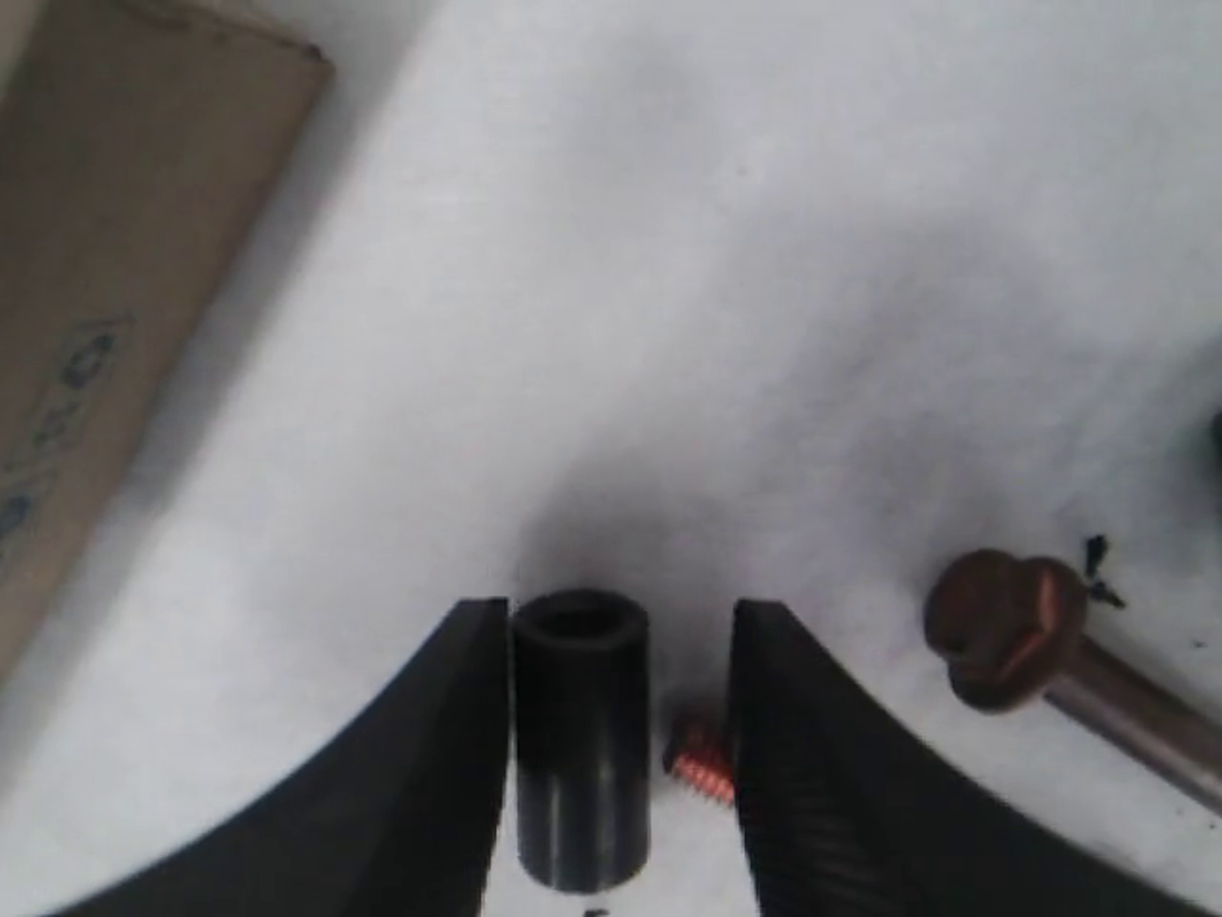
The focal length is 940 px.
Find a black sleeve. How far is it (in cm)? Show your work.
Position in the image: (577, 734)
Opposite edges: (514, 742), (650, 740)
Span in the image = √((650 - 514)² + (742 - 740)²) = 136 px
Physical span ≈ 1.6 cm
Depth = focal length · physical span / span in the image = 940 · 1.6 / 136 = 11.1 cm
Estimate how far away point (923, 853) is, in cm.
6.6
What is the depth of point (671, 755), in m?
0.125
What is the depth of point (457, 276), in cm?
11.8
